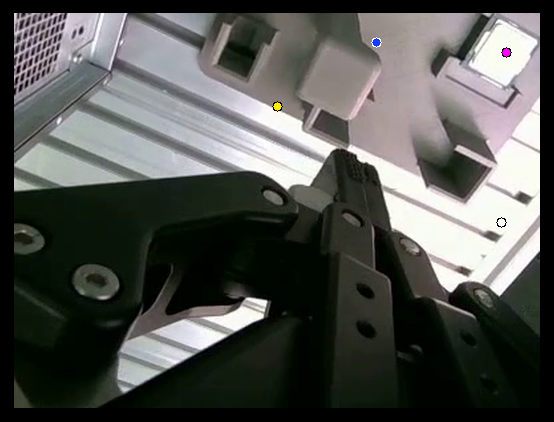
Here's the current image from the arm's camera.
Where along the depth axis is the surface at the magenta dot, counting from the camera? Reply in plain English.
It's about 13 inches away.

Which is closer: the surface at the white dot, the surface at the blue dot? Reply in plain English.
The surface at the blue dot, by the look of it.

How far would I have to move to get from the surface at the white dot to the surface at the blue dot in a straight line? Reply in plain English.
About 7 inches.

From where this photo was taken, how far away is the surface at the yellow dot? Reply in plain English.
15 inches, roughly.

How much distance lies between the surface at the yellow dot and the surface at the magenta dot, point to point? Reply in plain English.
Looks like 6 inches.

